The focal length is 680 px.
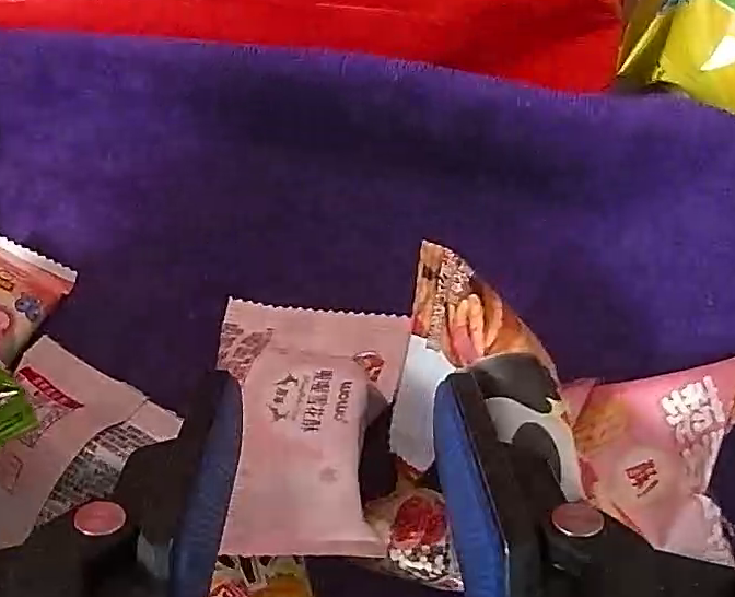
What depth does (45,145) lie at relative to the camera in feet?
0.72

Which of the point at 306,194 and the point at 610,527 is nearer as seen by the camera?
the point at 610,527

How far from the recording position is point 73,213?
0.686 ft

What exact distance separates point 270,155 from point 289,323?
5.5cm

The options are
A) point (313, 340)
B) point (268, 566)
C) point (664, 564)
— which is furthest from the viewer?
point (313, 340)

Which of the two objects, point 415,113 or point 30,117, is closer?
point 415,113

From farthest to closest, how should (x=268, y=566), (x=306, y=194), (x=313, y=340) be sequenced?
(x=306, y=194)
(x=313, y=340)
(x=268, y=566)

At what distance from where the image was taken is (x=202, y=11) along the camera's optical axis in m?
0.18

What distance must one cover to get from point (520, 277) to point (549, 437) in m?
0.07

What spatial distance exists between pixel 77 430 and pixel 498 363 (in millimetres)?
106

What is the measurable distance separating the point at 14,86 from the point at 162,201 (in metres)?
0.08

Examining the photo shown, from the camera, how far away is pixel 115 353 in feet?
0.62

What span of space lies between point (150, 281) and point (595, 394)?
0.13 metres

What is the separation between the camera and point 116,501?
82 mm

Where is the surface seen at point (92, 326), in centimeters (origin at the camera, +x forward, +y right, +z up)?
(19.2, -8.3, -1.0)

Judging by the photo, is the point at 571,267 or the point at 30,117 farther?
the point at 30,117

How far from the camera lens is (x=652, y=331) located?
17.2 cm

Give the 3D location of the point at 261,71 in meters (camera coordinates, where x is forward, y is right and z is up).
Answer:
(0.189, -0.031, 0.067)

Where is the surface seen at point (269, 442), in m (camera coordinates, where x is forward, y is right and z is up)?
(0.147, -0.021, -0.032)

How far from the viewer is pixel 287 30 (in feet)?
0.60

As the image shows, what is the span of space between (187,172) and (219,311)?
50mm

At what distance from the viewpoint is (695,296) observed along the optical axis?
0.17 metres

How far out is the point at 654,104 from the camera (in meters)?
0.17
